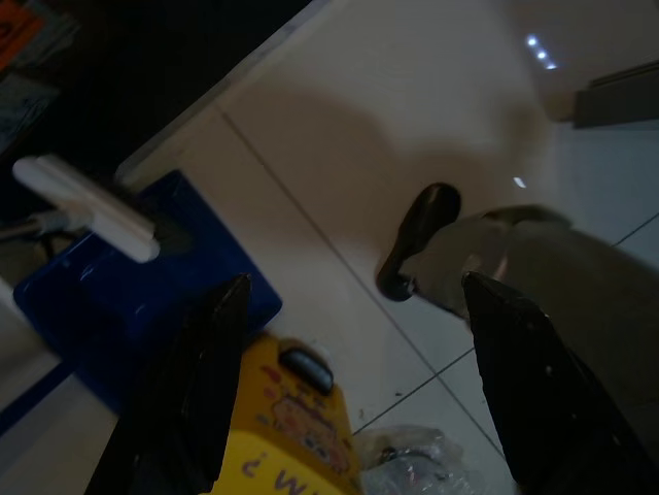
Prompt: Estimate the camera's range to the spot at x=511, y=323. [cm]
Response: 8.6 centimeters

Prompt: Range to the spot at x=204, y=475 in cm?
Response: 7.8 centimeters

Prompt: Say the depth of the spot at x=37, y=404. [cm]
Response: 44.7 centimeters

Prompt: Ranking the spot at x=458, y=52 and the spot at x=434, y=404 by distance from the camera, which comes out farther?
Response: the spot at x=434, y=404

